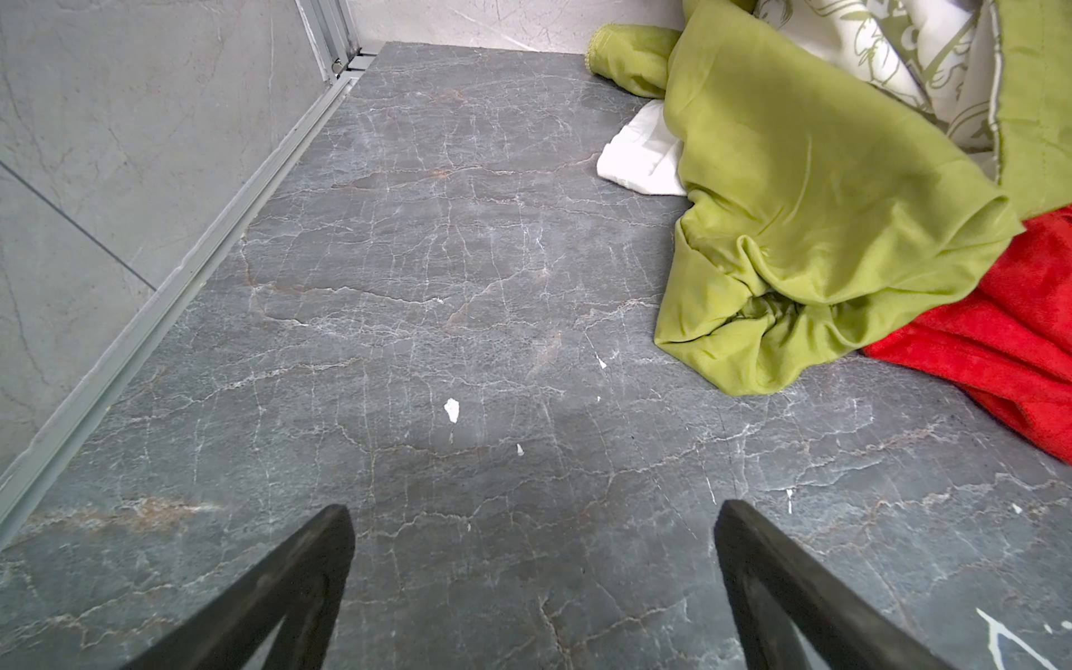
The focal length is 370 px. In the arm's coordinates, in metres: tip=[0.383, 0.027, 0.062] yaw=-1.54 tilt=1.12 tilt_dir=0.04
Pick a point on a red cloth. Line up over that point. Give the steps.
Red cloth: pixel (977, 350)
Spot straight below the gripper: (534, 561)
Offset right in the picture ≈ 0.181 m
Offset up in the picture ≈ 0.065 m
Picture right, in the arm's axes = (cos(yaw), sin(yaw)) = (cos(-1.54), sin(-1.54)) = (0.031, -1.000)
Picture up, in the arm's axes = (-sin(yaw), cos(yaw)) = (1.000, 0.031)
Move = offset right · picture right + offset up · picture up = 0.181 · (0.031, -1.000) + 0.065 · (1.000, 0.031) = (0.071, -0.179) m
Target = tip + move = (0.383, 0.027) + (0.071, -0.179) = (0.454, -0.152) m
Distance to move = √(0.071² + (-0.179)²) = 0.193 m
Lined up already (within 0.02 m)? 0.193 ≥ 0.02, so no
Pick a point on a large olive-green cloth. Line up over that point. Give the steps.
Large olive-green cloth: pixel (846, 224)
Spot straight below the gripper: (534, 561)
Offset right in the picture ≈ 0.122 m
Offset up in the picture ≈ 0.098 m
Picture right, in the arm's axes = (cos(yaw), sin(yaw)) = (cos(-1.54), sin(-1.54)) = (0.031, -1.000)
Picture up, in the arm's axes = (-sin(yaw), cos(yaw)) = (1.000, 0.031)
Move = offset right · picture right + offset up · picture up = 0.122 · (0.031, -1.000) + 0.098 · (1.000, 0.031) = (0.102, -0.119) m
Target = tip + move = (0.383, 0.027) + (0.102, -0.119) = (0.485, -0.092) m
Distance to move = √(0.102² + (-0.119)²) = 0.157 m
Lined up already (within 0.02 m)? 0.157 ≥ 0.02, so no
